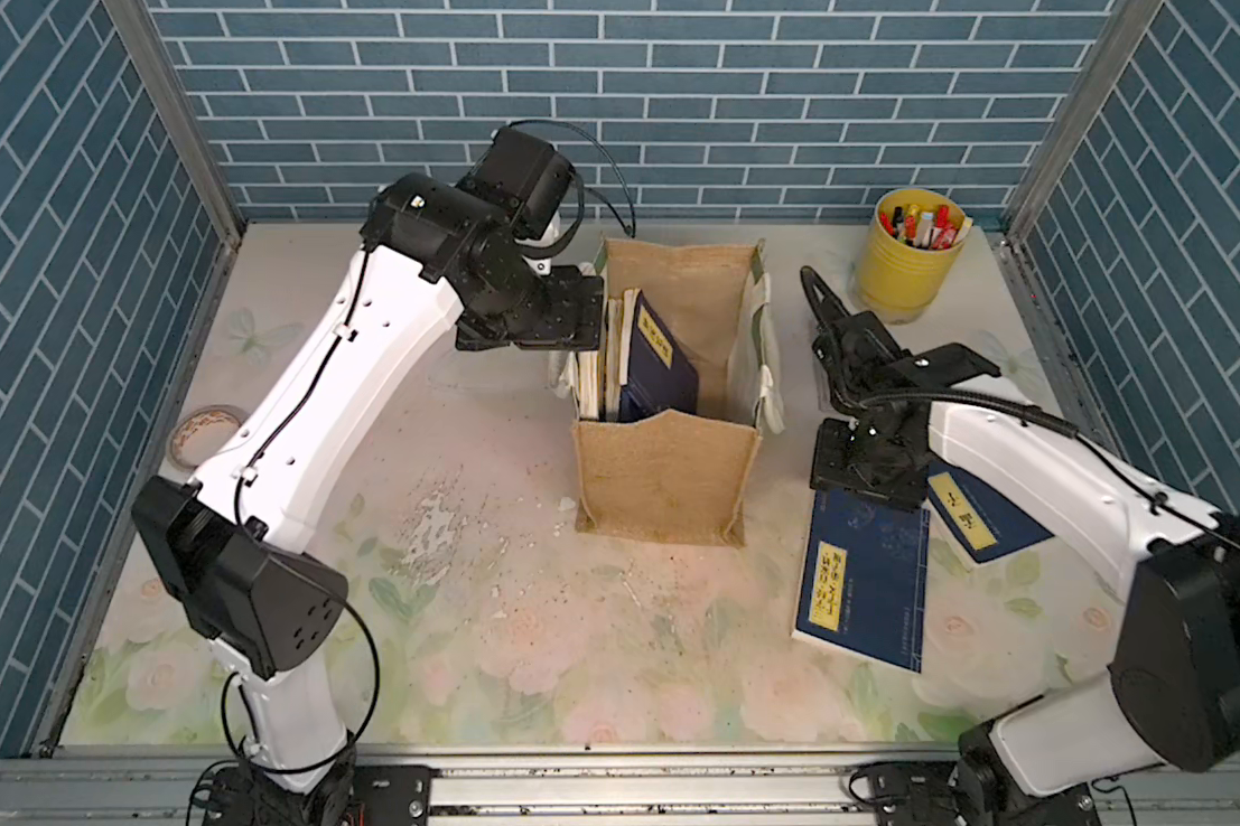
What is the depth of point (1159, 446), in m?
0.97
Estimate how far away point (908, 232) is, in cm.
105.7
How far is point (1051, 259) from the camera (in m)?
1.20
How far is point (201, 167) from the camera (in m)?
1.16
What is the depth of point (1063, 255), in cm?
116.8
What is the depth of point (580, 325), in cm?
68.5
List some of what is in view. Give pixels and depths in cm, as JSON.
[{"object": "yellow pen holder cup", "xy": [916, 235], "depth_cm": 106.5}]
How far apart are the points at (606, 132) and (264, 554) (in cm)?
82.8
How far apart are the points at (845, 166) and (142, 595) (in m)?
1.04
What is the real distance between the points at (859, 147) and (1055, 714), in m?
0.77
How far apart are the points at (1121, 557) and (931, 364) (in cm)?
19.4
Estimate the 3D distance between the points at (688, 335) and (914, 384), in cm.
40.5
